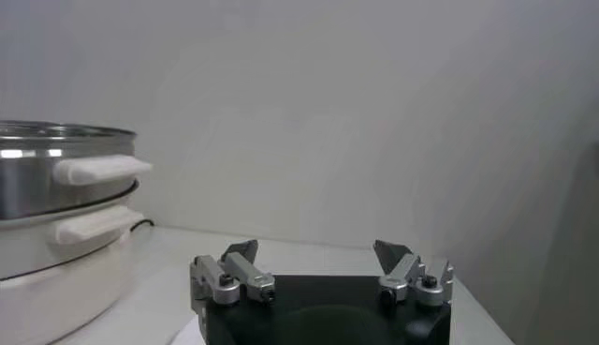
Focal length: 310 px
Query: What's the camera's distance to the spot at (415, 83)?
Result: Approx. 56.1 centimetres.
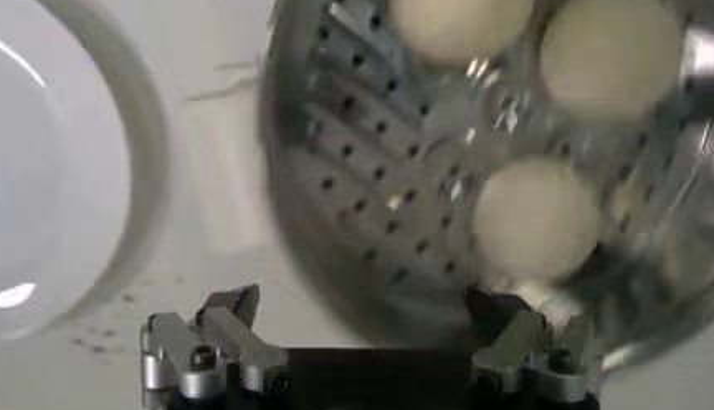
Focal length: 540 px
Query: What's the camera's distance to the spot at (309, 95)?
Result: Approx. 30.9 centimetres.
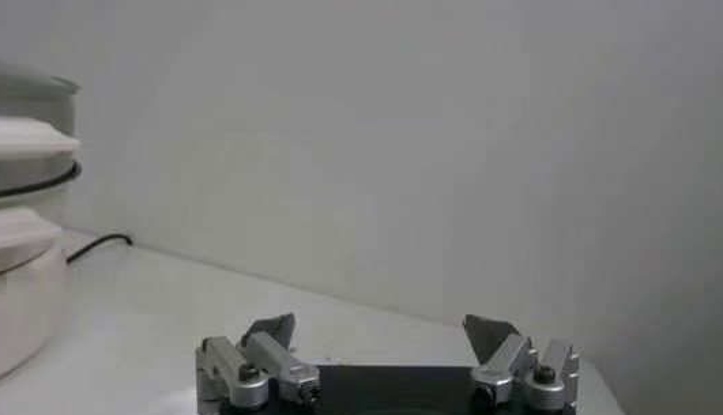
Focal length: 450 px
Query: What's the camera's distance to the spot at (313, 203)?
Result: Approx. 56.4 centimetres.
